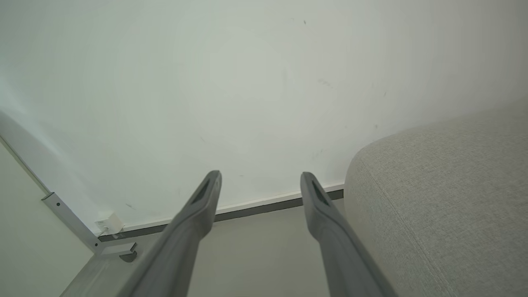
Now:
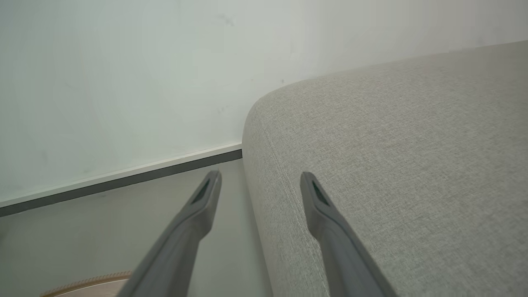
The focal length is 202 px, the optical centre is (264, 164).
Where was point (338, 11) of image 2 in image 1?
[434, 57]
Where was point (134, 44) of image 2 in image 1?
[253, 111]
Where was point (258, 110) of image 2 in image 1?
[365, 161]
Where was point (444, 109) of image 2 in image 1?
out of view
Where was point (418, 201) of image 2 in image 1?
out of view
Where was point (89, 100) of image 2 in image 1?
[218, 152]
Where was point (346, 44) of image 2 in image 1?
[447, 85]
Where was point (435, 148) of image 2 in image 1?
out of view
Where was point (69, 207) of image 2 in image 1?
hidden
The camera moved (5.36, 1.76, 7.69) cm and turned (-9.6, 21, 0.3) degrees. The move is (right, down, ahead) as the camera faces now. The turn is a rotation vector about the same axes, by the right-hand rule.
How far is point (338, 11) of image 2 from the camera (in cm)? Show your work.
In image 1: (434, 57)
Lens distortion: too large to triangulate
Estimated depth ≈ 51.0 cm
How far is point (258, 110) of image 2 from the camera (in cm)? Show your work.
In image 1: (365, 161)
Lens distortion: small
Without the rotation = (365, 161) rotated by (9.6, -21, -0.3) degrees = (284, 128)
Disparity in x = 284 - 258 = 26 px
Pixels from centre = 284 - 264 = 20 px
Depth = (focal length × move right - pixels from centre × move ahead) / disparity = (202 × 5.36 - 20 × 7.69) / 26 = (1082.72 - 153.8) / 26 = 928.92 / 26 = 35.7 cm
